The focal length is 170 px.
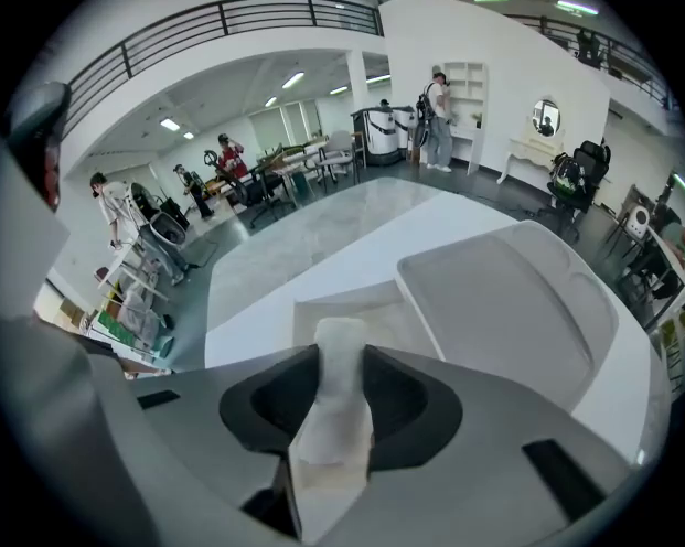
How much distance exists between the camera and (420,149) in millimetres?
2334

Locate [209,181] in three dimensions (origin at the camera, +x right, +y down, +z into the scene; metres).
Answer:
(-5.130, -3.468, 4.827)

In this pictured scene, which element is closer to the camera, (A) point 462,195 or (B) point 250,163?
(A) point 462,195

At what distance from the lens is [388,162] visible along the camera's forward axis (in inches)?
97.87

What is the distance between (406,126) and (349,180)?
1566mm

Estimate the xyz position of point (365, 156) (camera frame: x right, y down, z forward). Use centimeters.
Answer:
(40.6, -207.4, 253.4)

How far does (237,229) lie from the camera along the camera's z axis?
1.932m

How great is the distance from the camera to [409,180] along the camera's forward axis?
205.1 centimetres

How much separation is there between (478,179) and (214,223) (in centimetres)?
429.6

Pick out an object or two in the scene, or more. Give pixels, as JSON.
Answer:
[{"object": "lid", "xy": [509, 309]}]

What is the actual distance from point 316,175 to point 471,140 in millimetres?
2834

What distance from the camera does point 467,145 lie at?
1986 millimetres

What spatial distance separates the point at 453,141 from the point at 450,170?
75.3cm

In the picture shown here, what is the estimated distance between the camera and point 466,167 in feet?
7.182

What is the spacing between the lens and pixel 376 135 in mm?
2192

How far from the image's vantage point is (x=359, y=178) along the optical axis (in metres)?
2.160

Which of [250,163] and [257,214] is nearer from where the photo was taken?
[257,214]

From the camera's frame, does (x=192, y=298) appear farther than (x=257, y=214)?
No
